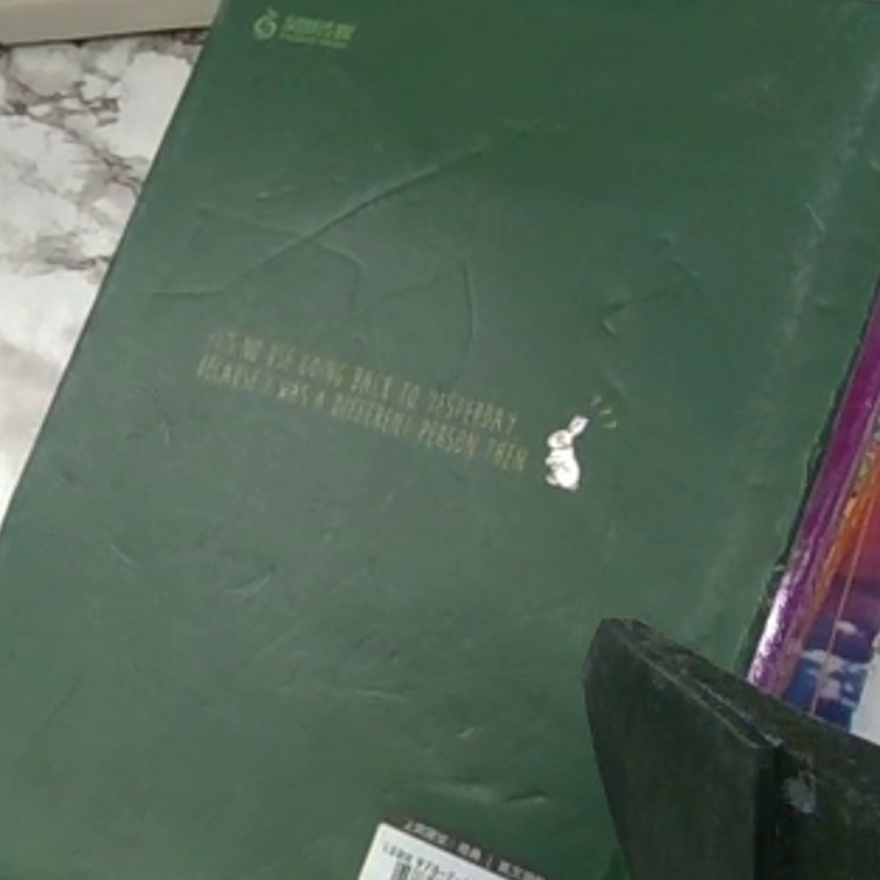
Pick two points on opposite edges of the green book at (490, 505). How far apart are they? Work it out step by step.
Physical size: about 14.8 cm
Endpoints: (74, 360), (769, 602)
Size in the image = sqrt((769 - 74)^2 + (602 - 360)^2) = 736 px
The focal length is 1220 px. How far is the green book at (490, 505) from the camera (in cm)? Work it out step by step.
Depth = focal length * physical size / size in the image = 1220 * 14.8 / 736 = 24.5 cm
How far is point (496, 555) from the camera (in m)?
0.22
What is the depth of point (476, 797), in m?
0.21
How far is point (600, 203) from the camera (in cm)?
22.9
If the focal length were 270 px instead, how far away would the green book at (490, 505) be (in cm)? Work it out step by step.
Depth = focal length * physical size / size in the image = 270 * 14.8 / 736 = 5.4 cm
